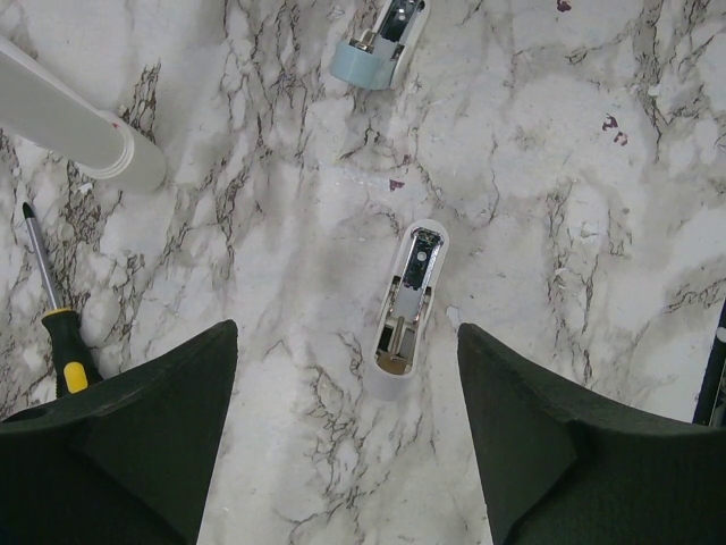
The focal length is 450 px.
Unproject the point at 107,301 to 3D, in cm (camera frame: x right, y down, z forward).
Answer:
(-16.4, 1.5, 27.9)

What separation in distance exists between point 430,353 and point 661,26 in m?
0.25

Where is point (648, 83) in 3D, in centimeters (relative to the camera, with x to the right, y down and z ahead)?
(17.3, -11.9, 27.0)

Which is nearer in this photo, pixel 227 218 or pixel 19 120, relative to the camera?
pixel 19 120

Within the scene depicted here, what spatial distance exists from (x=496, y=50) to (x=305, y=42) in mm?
119

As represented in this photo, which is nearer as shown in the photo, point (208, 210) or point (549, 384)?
point (549, 384)

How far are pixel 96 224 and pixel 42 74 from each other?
0.329 feet

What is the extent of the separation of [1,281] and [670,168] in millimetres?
425

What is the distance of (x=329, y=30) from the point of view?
0.28 metres

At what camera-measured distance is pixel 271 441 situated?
27.2 centimetres

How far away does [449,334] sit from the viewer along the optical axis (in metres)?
0.27

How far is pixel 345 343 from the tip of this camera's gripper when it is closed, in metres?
0.12

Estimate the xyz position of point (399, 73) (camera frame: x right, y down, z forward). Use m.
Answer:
(0.020, -0.121, 0.263)

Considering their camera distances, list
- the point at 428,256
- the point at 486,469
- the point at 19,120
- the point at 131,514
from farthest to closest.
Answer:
the point at 428,256 > the point at 19,120 > the point at 486,469 > the point at 131,514

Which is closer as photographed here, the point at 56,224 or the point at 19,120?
the point at 19,120

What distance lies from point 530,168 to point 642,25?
0.371 feet

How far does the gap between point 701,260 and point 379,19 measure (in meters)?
0.24

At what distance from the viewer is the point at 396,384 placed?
10.62 inches

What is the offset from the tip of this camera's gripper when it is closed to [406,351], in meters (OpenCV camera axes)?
(0.027, 0.019, 0.082)

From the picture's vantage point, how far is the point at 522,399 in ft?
0.29

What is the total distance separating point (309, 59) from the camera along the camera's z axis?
279 mm

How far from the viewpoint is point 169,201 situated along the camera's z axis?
279 millimetres

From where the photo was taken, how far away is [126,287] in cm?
27.8

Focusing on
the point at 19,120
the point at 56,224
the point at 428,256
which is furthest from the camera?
the point at 56,224

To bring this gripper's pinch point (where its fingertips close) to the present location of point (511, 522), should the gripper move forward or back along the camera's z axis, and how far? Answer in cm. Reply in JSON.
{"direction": "back", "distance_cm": 5.2}

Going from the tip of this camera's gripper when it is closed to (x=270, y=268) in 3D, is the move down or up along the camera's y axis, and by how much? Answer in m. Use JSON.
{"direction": "up", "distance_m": 0.025}

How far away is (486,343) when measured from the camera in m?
0.12
